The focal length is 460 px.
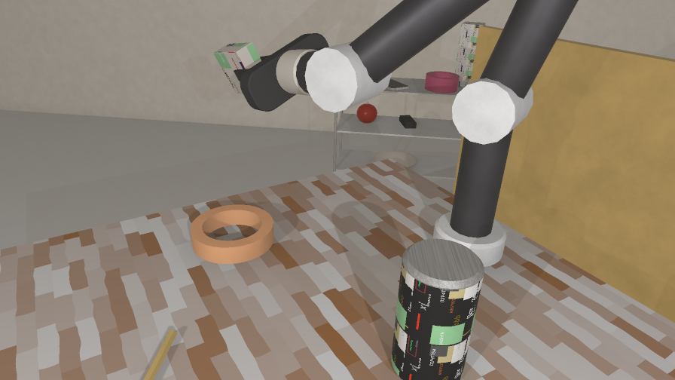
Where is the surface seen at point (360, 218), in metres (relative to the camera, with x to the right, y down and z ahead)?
(0.033, 0.041, 0.665)

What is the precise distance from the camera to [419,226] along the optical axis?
25.57 inches

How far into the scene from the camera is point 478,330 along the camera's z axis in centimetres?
47.2

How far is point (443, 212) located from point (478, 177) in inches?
6.56

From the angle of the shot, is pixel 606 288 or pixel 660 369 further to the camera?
pixel 606 288

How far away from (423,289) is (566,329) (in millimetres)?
220

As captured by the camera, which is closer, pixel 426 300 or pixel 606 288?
pixel 426 300

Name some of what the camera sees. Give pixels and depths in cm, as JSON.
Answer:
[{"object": "can", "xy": [435, 310], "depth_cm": 35.8}]

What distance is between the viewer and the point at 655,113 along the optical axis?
637mm

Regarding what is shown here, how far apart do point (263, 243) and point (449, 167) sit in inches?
50.88

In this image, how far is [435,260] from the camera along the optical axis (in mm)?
372

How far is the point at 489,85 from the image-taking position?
1.546 ft

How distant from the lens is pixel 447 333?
36.8 centimetres

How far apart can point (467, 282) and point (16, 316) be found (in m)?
0.451

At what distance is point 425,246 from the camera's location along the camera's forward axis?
0.388 metres

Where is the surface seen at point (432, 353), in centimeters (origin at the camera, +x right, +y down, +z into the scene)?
(7.8, 13.4, 37.9)

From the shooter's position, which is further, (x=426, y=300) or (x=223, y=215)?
(x=223, y=215)

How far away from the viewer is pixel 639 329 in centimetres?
47.9
